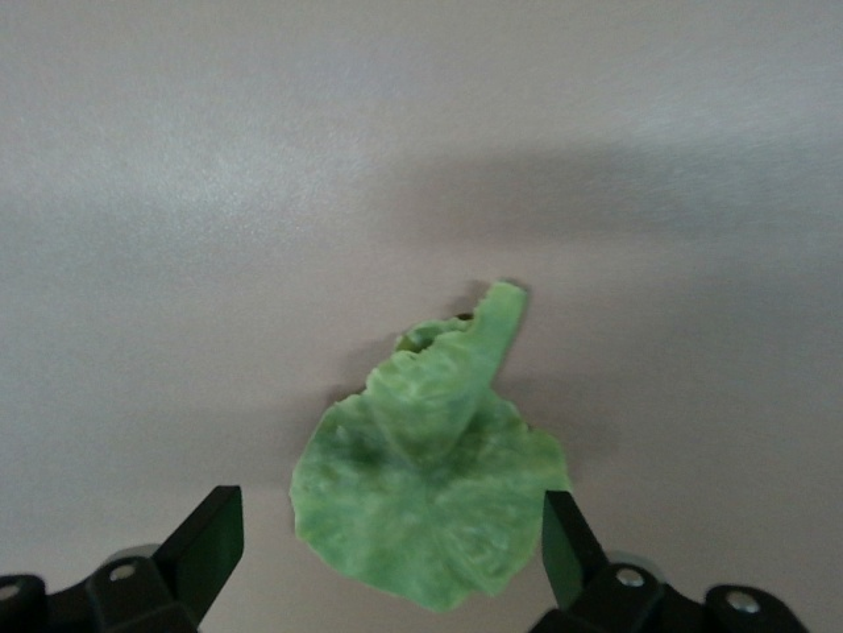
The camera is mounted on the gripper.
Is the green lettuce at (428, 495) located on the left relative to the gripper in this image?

No.

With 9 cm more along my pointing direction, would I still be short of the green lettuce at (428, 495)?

No.

